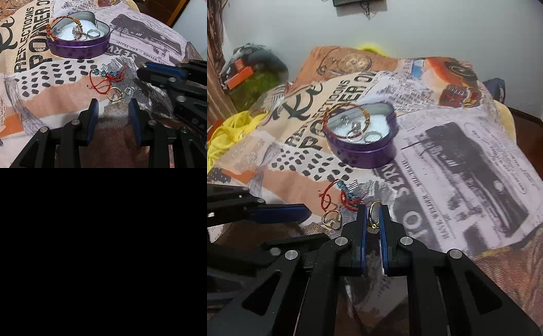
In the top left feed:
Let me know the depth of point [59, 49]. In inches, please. Maybe 5.9in.
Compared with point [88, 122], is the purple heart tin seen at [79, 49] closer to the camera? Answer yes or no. No.
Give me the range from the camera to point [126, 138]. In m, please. Around 0.108m.
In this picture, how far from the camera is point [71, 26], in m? 0.173m or so.
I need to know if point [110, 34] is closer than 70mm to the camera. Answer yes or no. No.
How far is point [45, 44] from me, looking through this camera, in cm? Estimated at 16.7cm.
